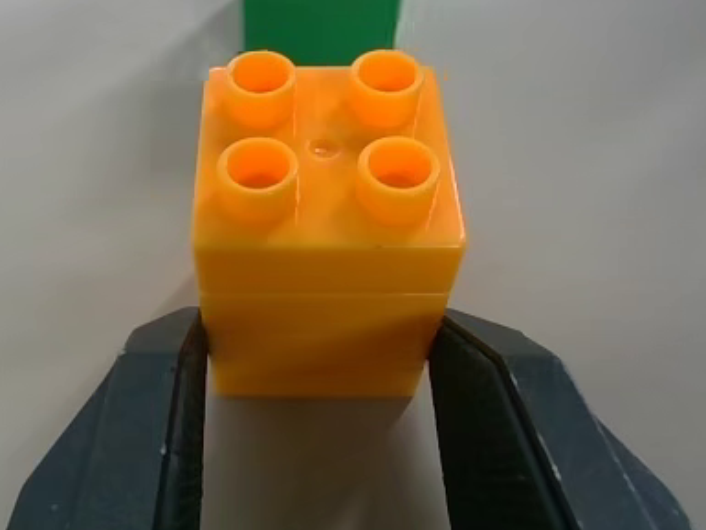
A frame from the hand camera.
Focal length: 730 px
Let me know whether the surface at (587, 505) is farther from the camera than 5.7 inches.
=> No.
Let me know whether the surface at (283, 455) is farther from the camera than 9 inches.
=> No.
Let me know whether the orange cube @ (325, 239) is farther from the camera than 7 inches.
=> No.
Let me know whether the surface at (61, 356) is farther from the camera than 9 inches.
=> No.
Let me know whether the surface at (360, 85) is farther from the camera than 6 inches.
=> No.
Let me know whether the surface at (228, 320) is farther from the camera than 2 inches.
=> Yes.
